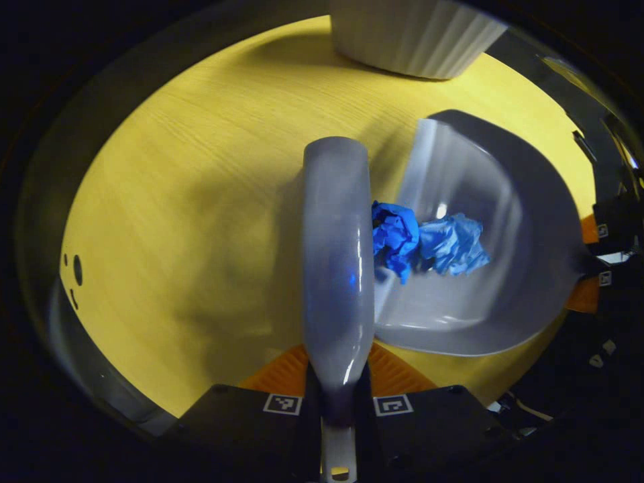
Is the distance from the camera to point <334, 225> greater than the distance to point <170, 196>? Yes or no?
No
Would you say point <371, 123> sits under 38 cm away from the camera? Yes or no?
Yes
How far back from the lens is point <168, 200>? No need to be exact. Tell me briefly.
I'd say 17 cm.
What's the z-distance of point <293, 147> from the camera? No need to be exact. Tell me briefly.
Maybe 17 cm.
